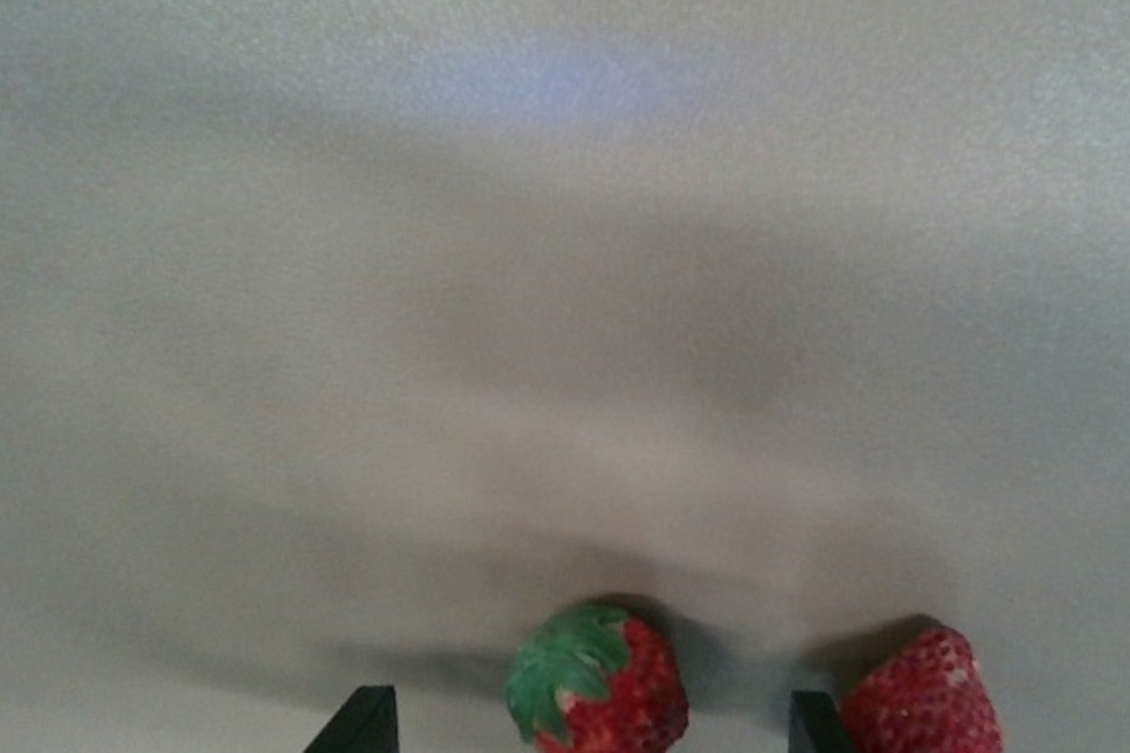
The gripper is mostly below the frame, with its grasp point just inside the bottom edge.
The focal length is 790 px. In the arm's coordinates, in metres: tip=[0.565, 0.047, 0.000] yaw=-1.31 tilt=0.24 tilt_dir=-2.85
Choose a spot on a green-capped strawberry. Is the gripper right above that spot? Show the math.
Green-capped strawberry: at (599, 693)
Spot straight below the gripper: (600, 717)
Error right in the picture ~ 0.001 m
Error up in the picture ~ 0.023 m
Picture right, in the arm's axes = (cos(yaw), sin(yaw)) = (cos(-1.31), sin(-1.31)) = (0.258, -0.966)
Picture up, in the arm's axes = (-sin(yaw), cos(yaw)) = (0.966, 0.258)
Move = error right * picture right + error up * picture up = 0.001 * (0.258, -0.966) + 0.023 * (0.966, 0.258) = (0.022, 0.005) m
Target = tip + move = (0.565, 0.047) + (0.022, 0.005) = (0.587, 0.052) m
Distance to move = sqrt(0.022**2 + 0.005**2) = 0.023 m
Lined up (within 0.02 m)? 0.023 >= 0.02, so no
